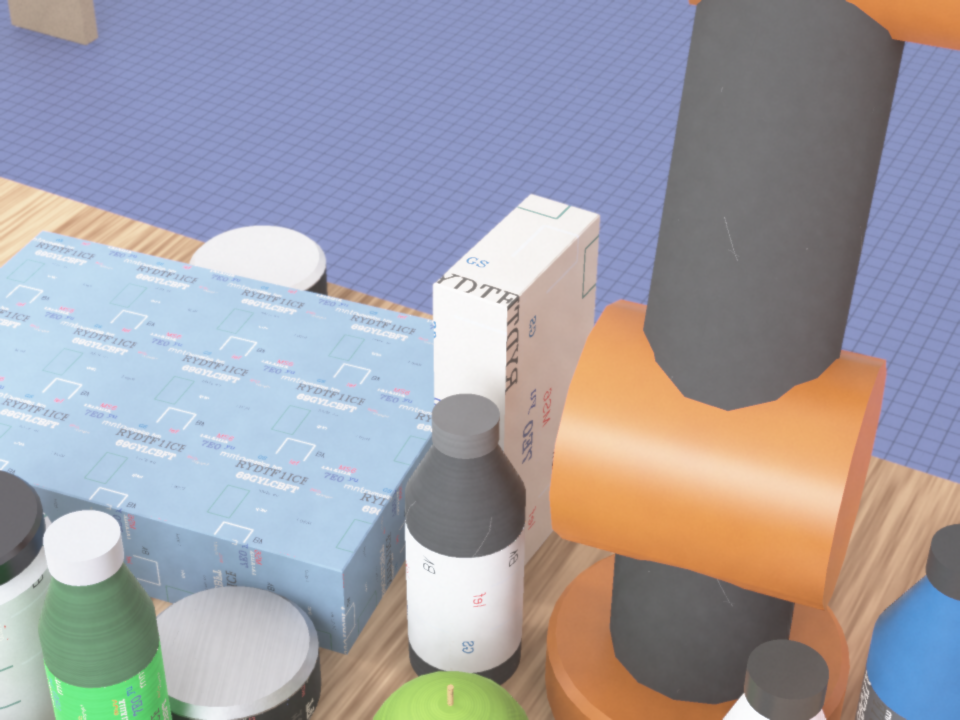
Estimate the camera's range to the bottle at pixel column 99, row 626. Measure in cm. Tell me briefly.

Somewhere near 67.1 centimetres.

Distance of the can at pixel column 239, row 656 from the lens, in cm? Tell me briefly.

77.5 centimetres from the camera.

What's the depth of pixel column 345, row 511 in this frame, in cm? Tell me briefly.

Roughly 82.3 centimetres.

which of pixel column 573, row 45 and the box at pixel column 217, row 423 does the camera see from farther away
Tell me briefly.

Pixel column 573, row 45 is deeper.

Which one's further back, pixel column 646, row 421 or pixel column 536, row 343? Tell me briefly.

Probably pixel column 536, row 343.

